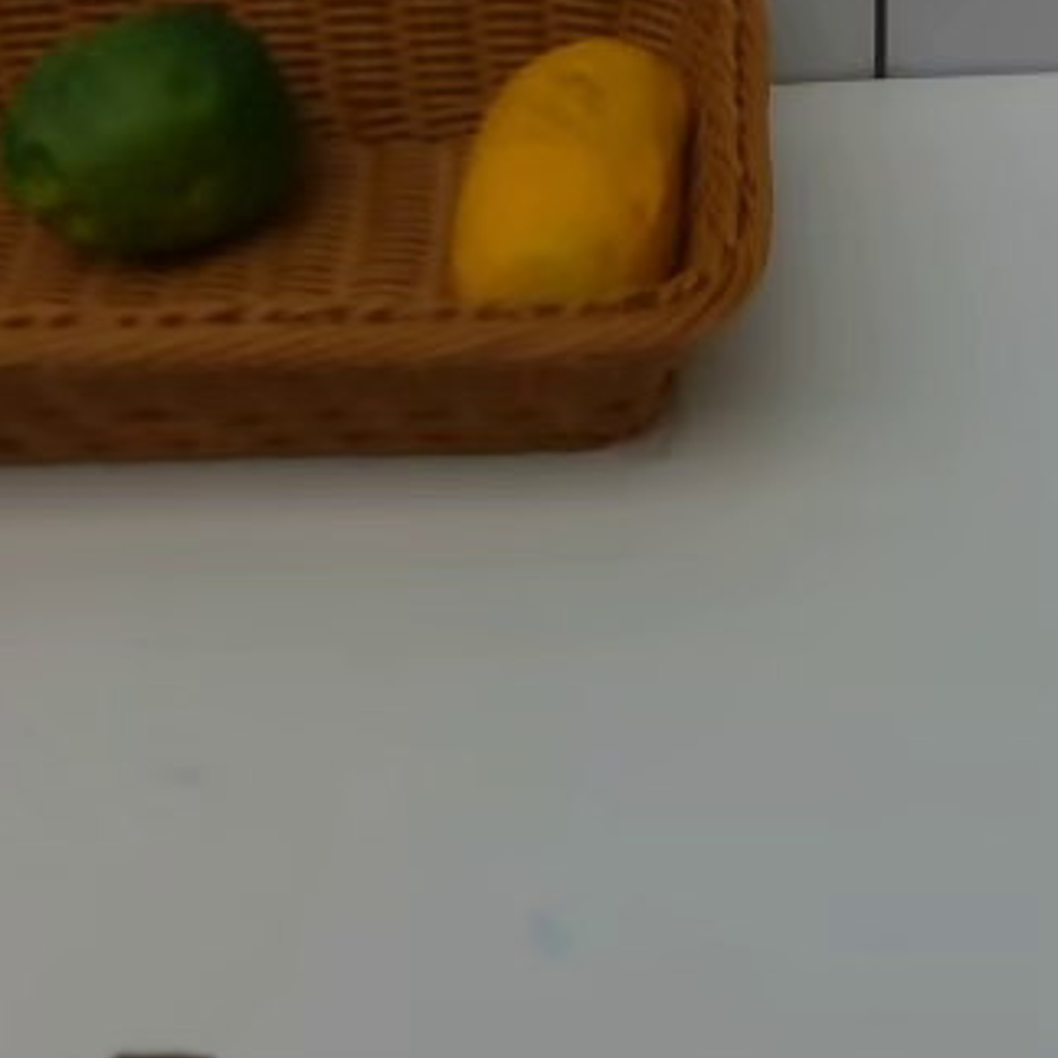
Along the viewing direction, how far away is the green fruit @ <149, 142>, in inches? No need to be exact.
21
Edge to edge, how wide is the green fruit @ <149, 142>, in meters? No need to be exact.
0.08
